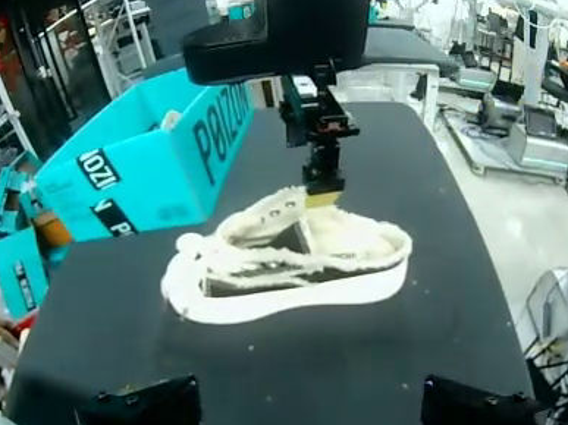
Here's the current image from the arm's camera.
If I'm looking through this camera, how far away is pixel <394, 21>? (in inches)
About 92.0 inches.
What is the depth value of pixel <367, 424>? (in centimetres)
It's about 20.9 centimetres away.
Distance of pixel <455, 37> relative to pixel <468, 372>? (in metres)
Just about 4.906 metres.
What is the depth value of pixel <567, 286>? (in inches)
25.9 inches from the camera.
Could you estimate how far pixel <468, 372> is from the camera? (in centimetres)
Its depth is about 22.2 centimetres.
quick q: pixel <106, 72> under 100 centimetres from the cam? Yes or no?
no
